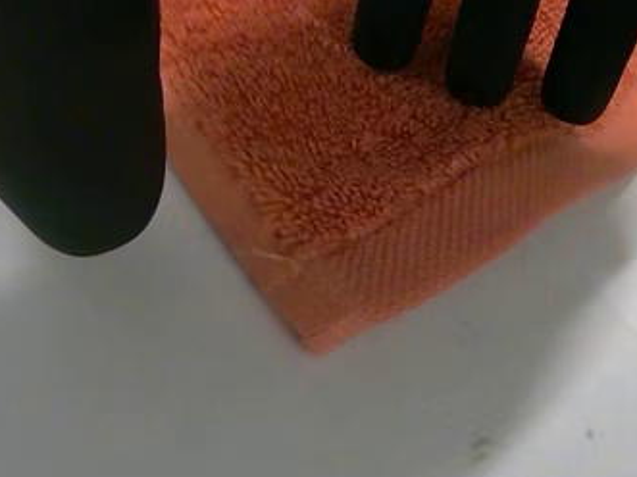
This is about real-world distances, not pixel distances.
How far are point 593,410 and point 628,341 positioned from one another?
0.021 metres

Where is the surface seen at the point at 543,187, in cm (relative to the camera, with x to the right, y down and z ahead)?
(4.8, -1.1, 15.8)

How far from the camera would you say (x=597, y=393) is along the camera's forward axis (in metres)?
0.138

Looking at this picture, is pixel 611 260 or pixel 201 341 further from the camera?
pixel 611 260

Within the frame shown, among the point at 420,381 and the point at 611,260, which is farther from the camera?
the point at 611,260

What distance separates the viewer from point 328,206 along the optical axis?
135mm

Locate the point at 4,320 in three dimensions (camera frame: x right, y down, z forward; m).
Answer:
(-0.043, 0.011, 0.111)

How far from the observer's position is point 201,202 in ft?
0.432

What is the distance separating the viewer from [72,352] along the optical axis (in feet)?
0.366

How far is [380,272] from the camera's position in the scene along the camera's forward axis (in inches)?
5.23

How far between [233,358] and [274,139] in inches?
1.71

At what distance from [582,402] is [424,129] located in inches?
2.40

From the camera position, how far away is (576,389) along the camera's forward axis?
0.136 m

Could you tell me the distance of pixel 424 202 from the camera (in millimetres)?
142

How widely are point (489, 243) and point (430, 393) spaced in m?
0.036

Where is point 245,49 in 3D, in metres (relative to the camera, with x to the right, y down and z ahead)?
(-0.014, -0.037, 0.151)

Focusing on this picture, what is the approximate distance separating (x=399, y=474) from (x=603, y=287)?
6.7 centimetres

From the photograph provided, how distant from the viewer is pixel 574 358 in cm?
14.1

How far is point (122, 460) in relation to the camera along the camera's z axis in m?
0.107

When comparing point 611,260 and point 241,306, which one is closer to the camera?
point 241,306

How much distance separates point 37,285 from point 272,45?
0.220ft
